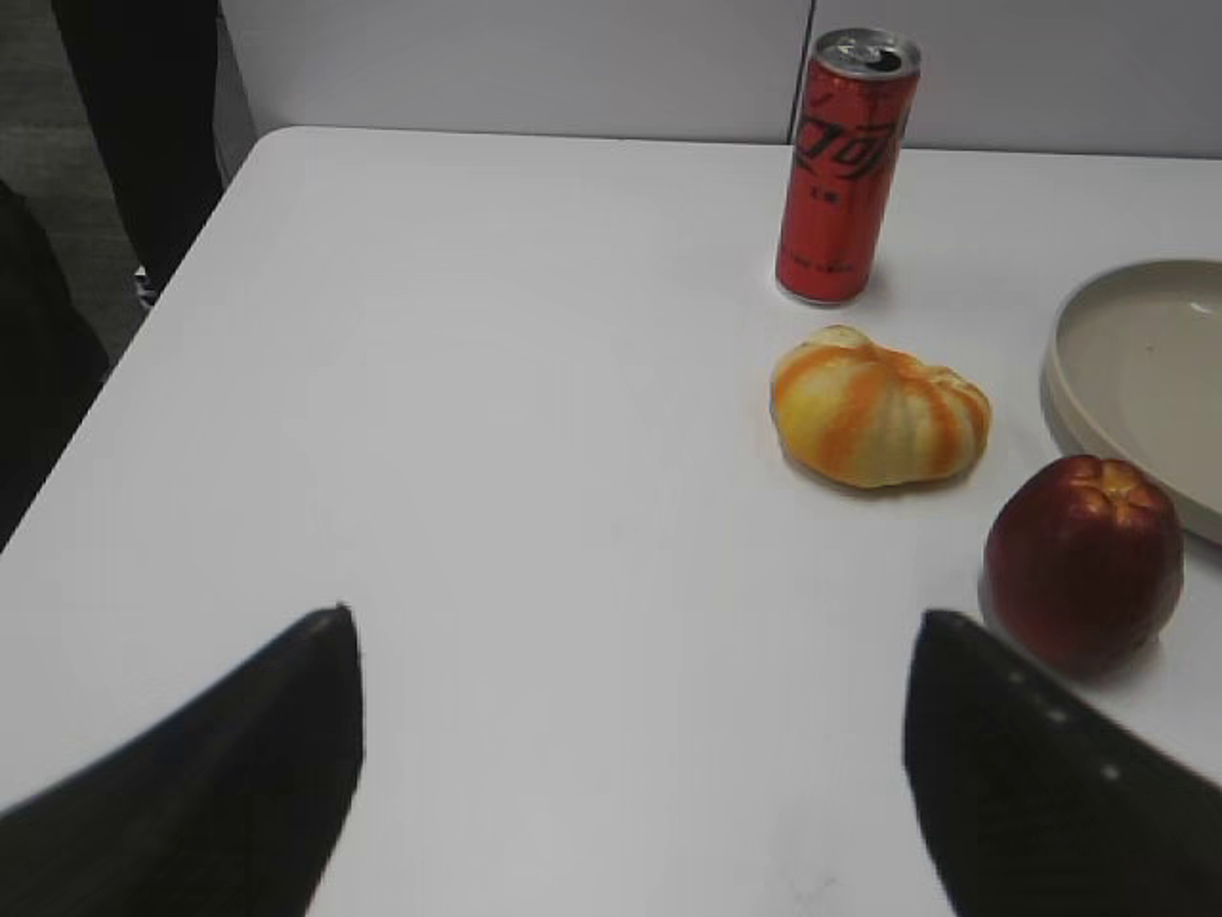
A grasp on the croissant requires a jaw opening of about 6 cm.
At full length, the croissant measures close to 10 cm.
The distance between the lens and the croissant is 41 cm.
